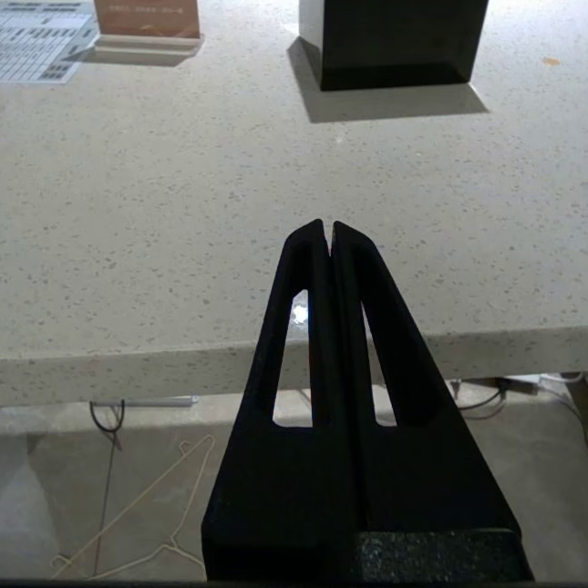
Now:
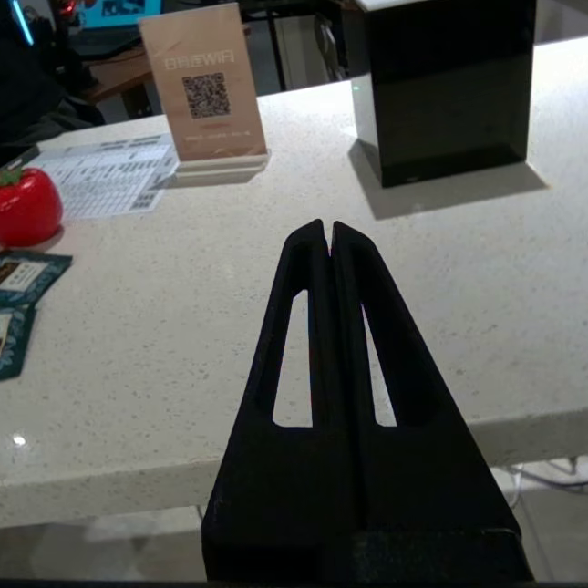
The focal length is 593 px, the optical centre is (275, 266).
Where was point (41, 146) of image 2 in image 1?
out of view
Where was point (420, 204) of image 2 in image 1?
[358, 112]
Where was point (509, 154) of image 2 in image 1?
[453, 74]
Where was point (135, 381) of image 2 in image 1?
[31, 264]
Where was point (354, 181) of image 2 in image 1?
[291, 80]
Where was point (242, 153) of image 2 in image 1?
[171, 34]
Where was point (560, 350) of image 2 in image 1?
[485, 272]
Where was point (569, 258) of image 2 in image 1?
[502, 183]
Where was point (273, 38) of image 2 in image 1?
out of view
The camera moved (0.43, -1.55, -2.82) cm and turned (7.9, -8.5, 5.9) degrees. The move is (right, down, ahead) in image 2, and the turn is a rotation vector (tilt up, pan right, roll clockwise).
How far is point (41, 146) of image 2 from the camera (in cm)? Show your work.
Same point in image 1: out of view, so can't triangulate
Estimated depth ~ 79.9 cm
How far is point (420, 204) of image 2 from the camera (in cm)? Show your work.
Same point in image 1: (358, 112)
Lens distortion: small
With the camera's turn undone = (358, 112) rotated by (-7.9, 8.5, -5.9) degrees = (434, 181)
Shift in y = 181 - 204 = -23 px
Pixels from centre = 181 - 266 = -85 px
Depth = (focal length * move down - pixels from centre * move ahead) / shift = (593 * (-1.55) - (-85) * (-2.82)) / (-23) = (-919.15 - 239.7) / (-23) = -1158.85 / (-23) = 50.4 cm
